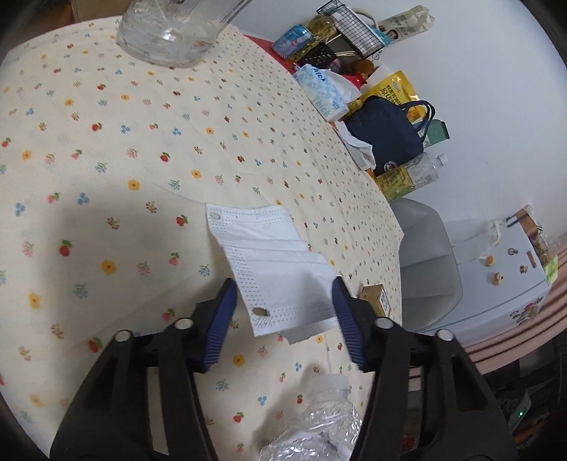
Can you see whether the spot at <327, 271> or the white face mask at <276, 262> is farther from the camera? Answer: the spot at <327, 271>
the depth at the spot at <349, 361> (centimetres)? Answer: roughly 18.5cm
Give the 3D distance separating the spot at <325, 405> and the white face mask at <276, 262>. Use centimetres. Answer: roughly 10.4cm
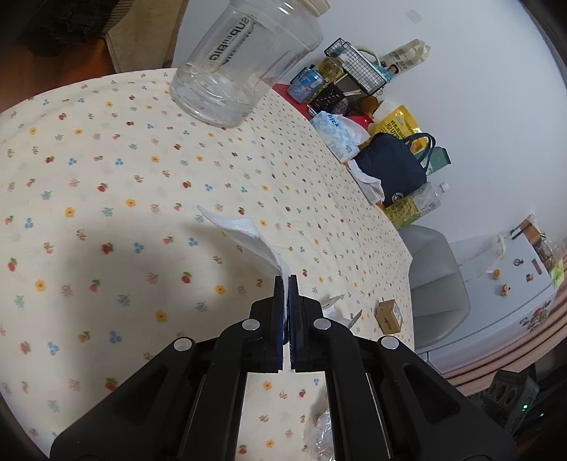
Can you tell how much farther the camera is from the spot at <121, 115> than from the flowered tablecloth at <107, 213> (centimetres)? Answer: roughly 3.4cm
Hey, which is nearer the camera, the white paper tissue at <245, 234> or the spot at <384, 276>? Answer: the white paper tissue at <245, 234>
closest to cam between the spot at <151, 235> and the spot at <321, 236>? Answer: the spot at <151, 235>
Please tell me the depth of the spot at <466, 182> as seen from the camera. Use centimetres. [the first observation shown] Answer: roughly 79.8cm
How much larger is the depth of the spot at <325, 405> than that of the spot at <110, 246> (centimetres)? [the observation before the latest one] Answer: roughly 2.4cm
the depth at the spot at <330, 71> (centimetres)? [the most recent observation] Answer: roughly 57.0cm
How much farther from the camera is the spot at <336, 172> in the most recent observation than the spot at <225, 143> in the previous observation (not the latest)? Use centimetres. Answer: 28.3cm
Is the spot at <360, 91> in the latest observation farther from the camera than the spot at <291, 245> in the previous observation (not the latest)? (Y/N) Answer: Y
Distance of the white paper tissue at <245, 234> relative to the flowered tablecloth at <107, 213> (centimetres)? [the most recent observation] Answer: roughly 9.6cm
